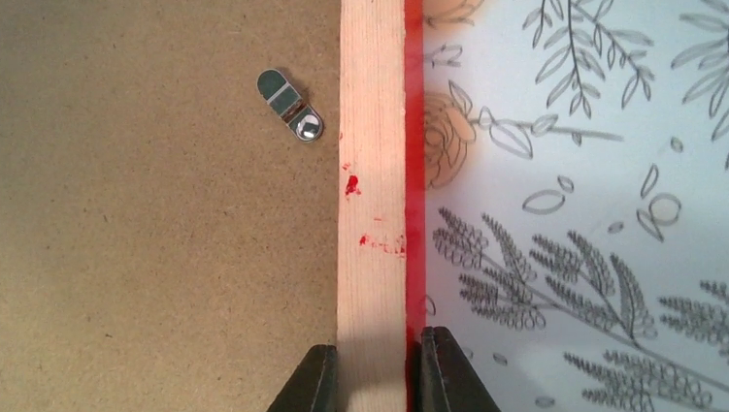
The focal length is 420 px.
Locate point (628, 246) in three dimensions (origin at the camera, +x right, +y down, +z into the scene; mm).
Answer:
(57, 9, 90)

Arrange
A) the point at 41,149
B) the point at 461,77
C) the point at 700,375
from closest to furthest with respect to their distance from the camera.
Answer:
the point at 700,375
the point at 461,77
the point at 41,149

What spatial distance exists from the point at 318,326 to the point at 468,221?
0.150ft

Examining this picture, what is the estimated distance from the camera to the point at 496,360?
0.314ft

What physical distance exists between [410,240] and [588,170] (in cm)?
4.4

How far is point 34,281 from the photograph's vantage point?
132 millimetres

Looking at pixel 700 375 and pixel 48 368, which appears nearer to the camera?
pixel 700 375

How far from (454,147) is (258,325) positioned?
0.068m

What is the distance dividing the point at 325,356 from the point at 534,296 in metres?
0.050

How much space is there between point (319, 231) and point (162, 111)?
63 millimetres

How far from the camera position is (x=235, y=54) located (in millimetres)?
120

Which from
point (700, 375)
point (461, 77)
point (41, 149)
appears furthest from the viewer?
point (41, 149)

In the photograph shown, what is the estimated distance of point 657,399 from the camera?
8.5 cm

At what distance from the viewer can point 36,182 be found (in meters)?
0.139

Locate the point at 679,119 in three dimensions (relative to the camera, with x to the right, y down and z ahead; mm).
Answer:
(67, -18, 90)

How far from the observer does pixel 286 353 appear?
106 mm

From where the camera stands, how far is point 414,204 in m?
0.094

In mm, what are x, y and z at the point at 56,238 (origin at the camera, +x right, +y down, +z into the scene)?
(-101, 11, 132)

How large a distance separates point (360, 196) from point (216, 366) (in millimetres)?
64

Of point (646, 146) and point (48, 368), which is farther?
point (48, 368)

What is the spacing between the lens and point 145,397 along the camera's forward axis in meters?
0.115

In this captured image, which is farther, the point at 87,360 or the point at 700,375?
the point at 87,360

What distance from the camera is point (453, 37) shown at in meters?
0.109
